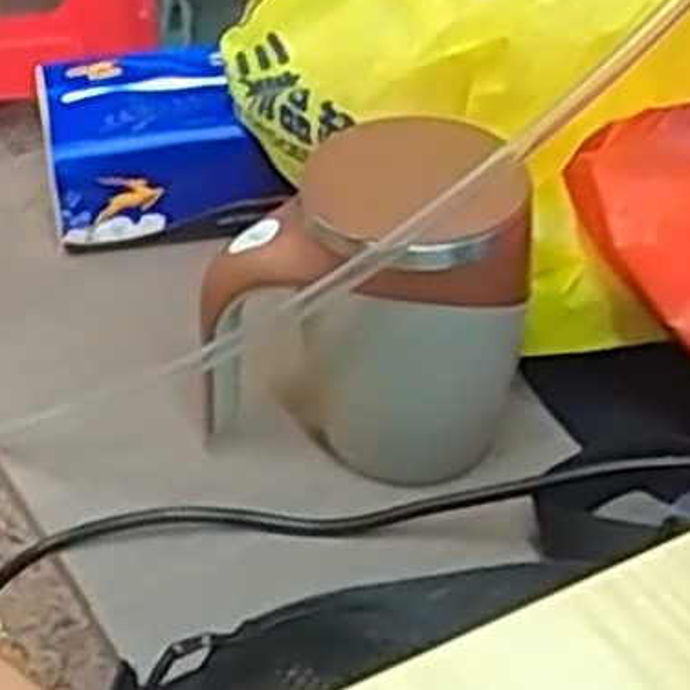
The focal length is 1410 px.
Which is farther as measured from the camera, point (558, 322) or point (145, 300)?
point (145, 300)

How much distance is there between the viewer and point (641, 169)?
1.953 feet

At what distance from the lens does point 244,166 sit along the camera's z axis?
69.8 cm

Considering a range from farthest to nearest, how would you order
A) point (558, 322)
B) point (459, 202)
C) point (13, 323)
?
point (13, 323), point (558, 322), point (459, 202)

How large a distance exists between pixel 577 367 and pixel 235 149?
20.0 cm

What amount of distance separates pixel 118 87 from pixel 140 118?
0.029 m

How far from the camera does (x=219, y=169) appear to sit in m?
0.701

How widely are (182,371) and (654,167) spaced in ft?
0.700

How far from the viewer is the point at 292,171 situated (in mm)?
663

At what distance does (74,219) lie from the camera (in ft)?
2.324

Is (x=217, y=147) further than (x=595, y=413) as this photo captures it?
Yes

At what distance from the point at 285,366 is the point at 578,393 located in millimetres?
130

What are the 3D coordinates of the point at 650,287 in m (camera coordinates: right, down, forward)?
(0.121, -0.024, 0.573)

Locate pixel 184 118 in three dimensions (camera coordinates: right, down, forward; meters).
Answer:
(-0.081, -0.114, 0.698)

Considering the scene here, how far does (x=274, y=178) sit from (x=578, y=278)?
6.74 inches

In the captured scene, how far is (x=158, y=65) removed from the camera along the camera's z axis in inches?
28.74

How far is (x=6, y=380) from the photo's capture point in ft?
2.127

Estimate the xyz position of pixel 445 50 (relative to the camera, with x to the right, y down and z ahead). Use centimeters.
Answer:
(3.9, -11.7, 56.0)

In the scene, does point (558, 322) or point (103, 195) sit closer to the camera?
point (558, 322)

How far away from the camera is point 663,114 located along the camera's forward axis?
1.960ft

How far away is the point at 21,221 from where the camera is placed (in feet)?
2.456

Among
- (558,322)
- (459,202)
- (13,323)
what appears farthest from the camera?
(13,323)

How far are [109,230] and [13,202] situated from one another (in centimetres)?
8.0
